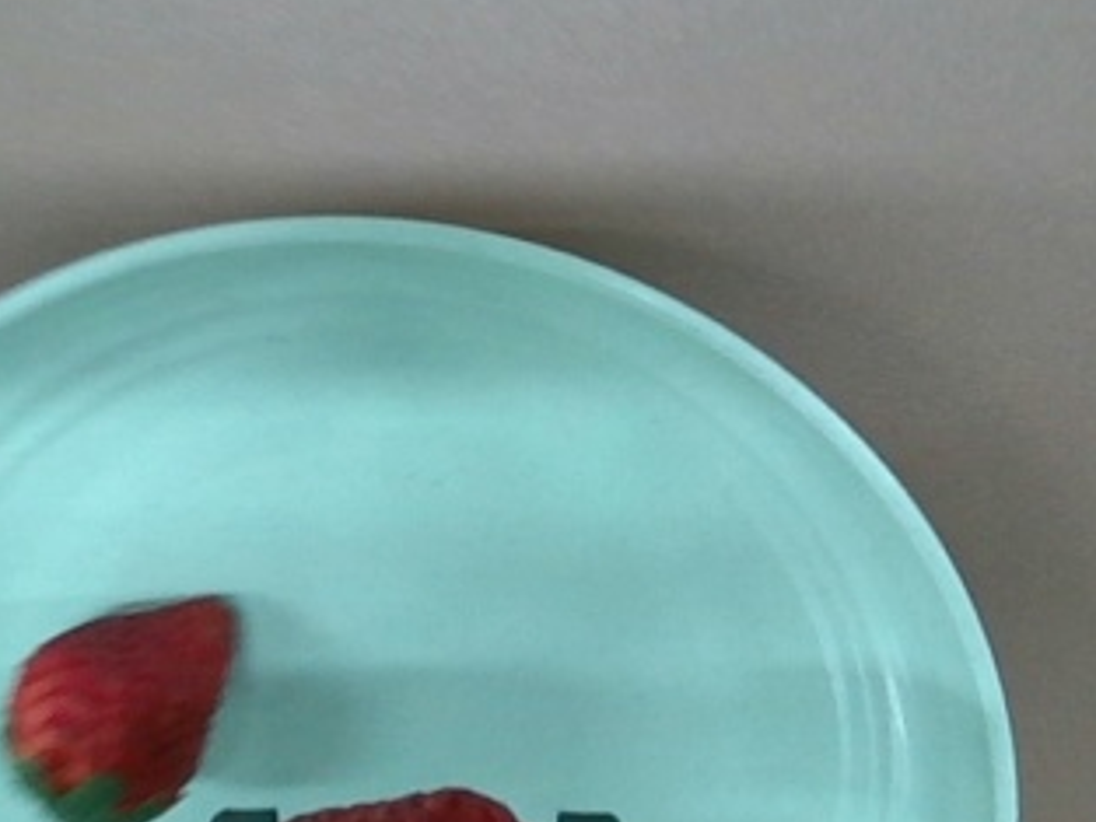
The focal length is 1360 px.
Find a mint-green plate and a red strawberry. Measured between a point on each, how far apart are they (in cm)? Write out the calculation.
Mint-green plate: at (551, 554), depth ≈ 21.4 cm
Red strawberry: at (117, 697), depth ≈ 19.3 cm
Difference in the image plane ≈ 6.5 cm
Depth difference = 21.4 - 19.3 = 2.1 cm
Distance = √(difference in the image plane² + depth difference²) = √(6.5² + 2.1²) = 6.8 cm
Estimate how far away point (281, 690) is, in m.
0.220
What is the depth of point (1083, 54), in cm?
20.0
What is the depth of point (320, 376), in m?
0.206
